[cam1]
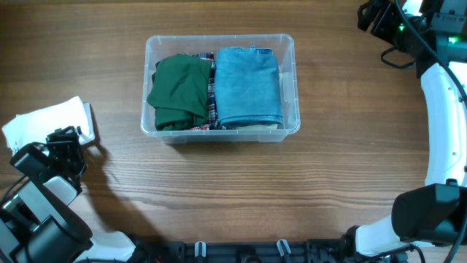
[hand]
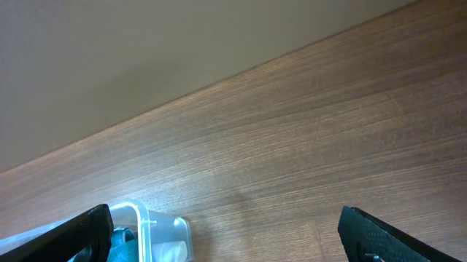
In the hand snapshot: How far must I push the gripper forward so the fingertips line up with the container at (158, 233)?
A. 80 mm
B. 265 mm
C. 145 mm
C
